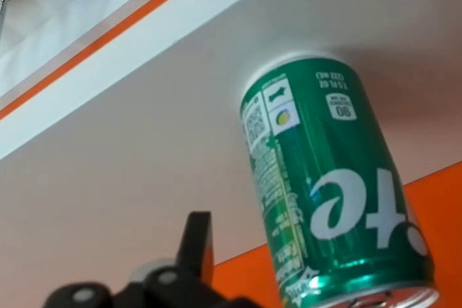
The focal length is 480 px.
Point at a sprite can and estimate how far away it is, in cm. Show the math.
Location: (334, 159)
Endpoints: (261, 210), (400, 177)
Apparent size = √((400 − 261)² + (210 − 177)²) = 143 px
Actual size ≈ 5.2 cm
Depth = focal length × actual size ÷ apparent size = 480 × 5.2 ÷ 143 = 17.5 cm
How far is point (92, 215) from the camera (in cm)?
28.5
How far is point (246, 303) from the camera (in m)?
0.098
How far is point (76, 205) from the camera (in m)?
0.272
